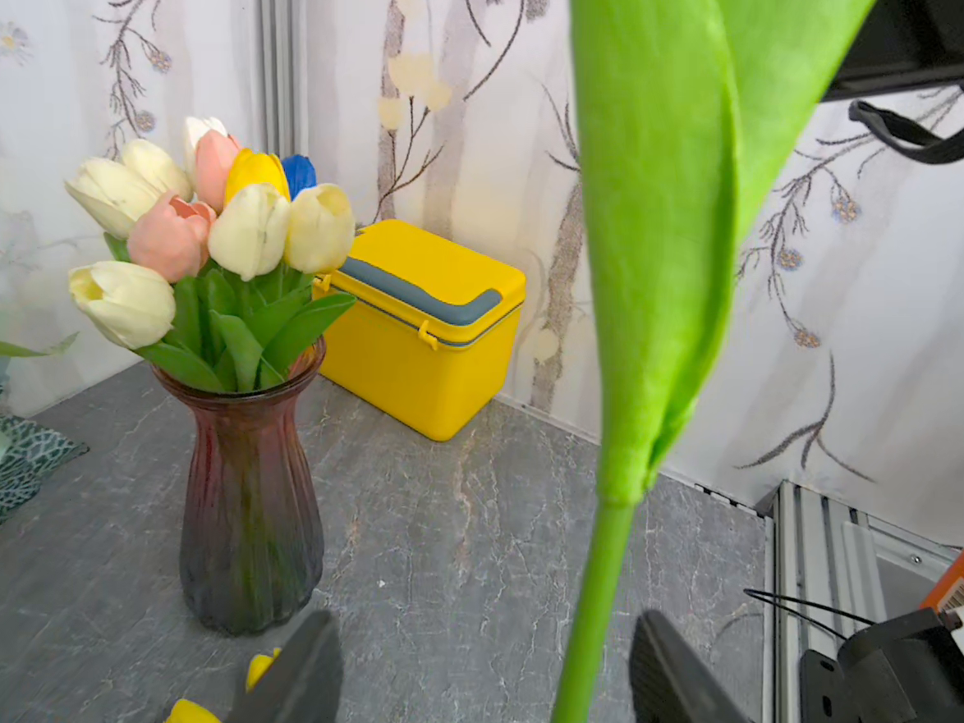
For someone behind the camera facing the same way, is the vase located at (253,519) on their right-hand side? no
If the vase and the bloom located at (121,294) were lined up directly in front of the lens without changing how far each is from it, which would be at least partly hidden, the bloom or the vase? the vase
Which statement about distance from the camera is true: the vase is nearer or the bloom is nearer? the bloom is nearer
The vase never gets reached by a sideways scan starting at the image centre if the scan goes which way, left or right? right
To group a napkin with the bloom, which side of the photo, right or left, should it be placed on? left
